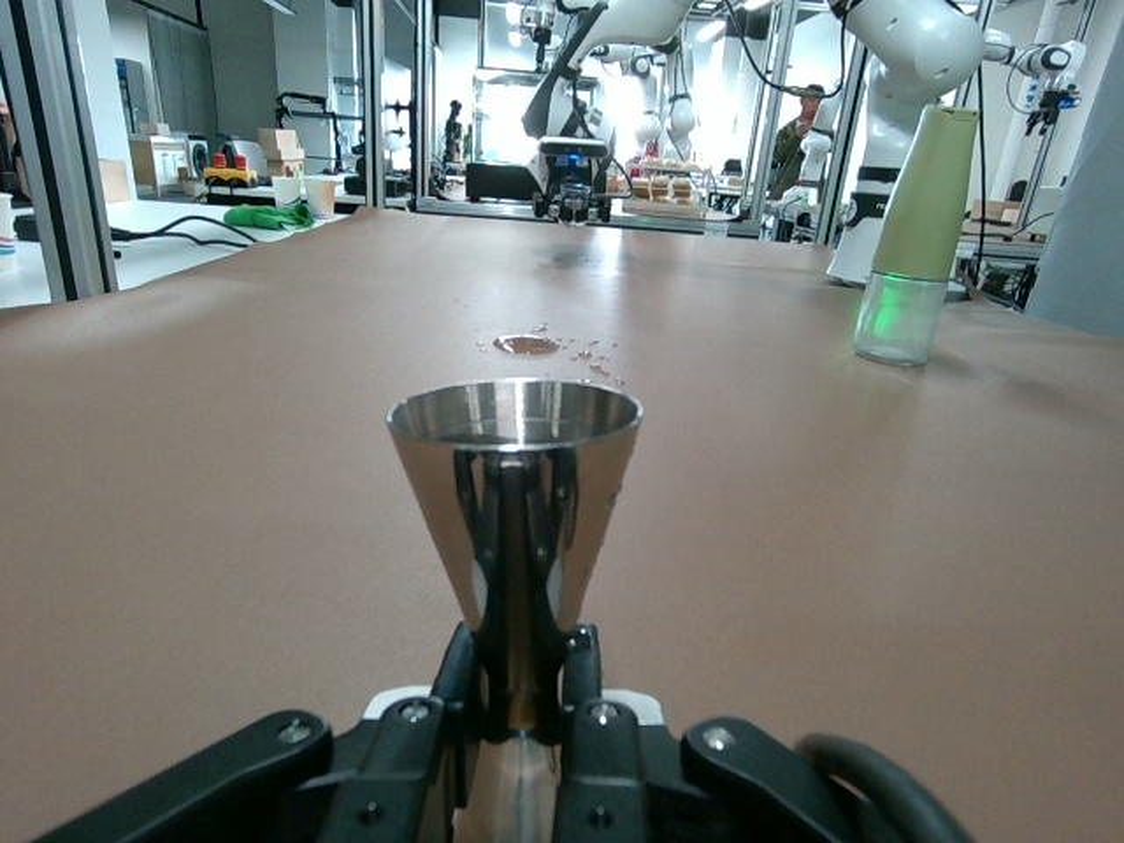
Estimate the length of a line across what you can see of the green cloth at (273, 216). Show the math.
Actual span ~ 17.1 cm
Opposite edges: (223, 219), (311, 214)
Span in the image = sqrt((311 - 223)**2 + (219 - 214)**2) = 88 px
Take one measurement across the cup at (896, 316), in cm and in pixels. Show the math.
Actual span ~ 6.9 cm
Opposite edges: (861, 308), (934, 326)
Span in the image = sqrt((934 - 861)**2 + (326 - 308)**2) = 75 px
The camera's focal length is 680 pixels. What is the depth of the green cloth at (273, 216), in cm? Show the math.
Depth = focal length * actual span / span in the image = 680 * 17.1 / 88 = 132.1 cm
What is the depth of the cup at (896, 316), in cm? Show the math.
Depth = focal length * actual span / span in the image = 680 * 6.9 / 75 = 62.6 cm
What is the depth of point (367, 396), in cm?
47.3
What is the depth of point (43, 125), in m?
0.544
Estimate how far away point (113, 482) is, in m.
0.331
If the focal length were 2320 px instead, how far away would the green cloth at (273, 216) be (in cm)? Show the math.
Depth = focal length * actual span / span in the image = 2320 * 17.1 / 88 = 450.8 cm
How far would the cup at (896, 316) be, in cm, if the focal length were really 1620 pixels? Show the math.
Depth = focal length * actual span / span in the image = 1620 * 6.9 / 75 = 149.0 cm
